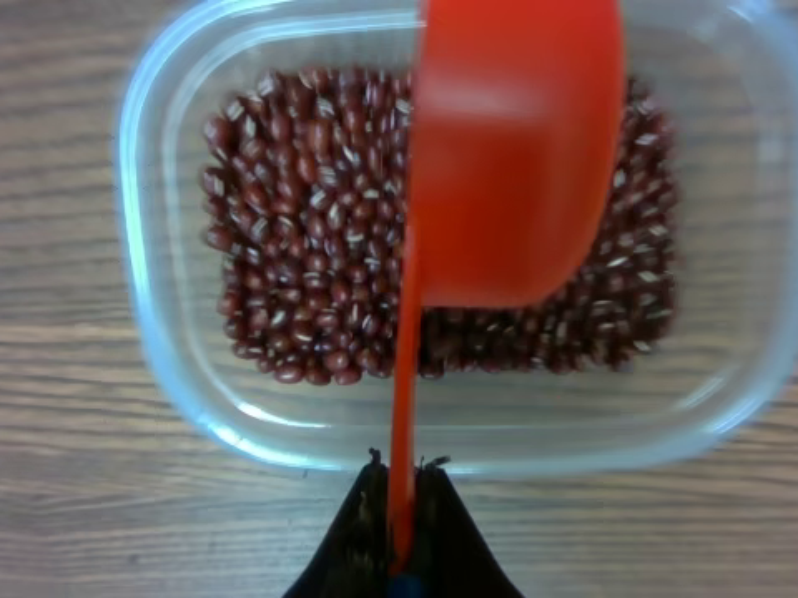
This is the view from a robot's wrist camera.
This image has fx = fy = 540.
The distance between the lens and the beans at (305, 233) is fifteen centimetres.
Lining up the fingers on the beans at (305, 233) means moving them three centimetres left and two centimetres up.
